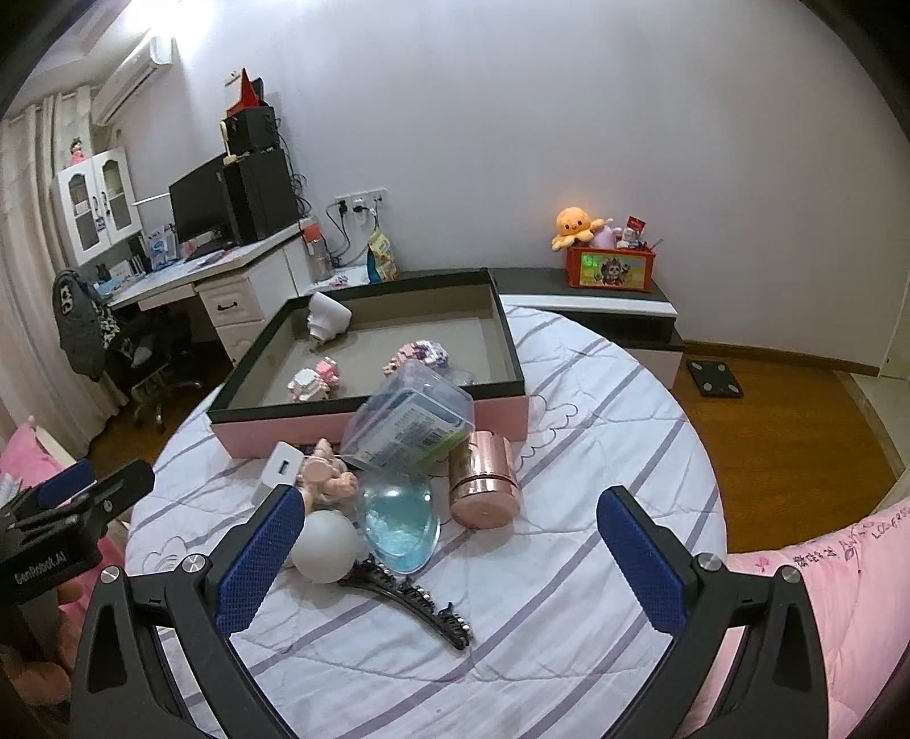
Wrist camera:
What horizontal direction, left or right, takes the black hair clip to the red toy box @ (611, 268) in this picture? Right.
Would the gripper, opening to 2cm, be wide enough for the rose-gold tin @ (484, 479)? No.
In relation to the small doll, is the rose-gold tin @ (484, 479) right or left in the image? Right.
Imagine the robot picked up the scale @ (714, 378) and placed it at the white charger. Would it have moved the object closer to the camera or farther from the camera? Closer.
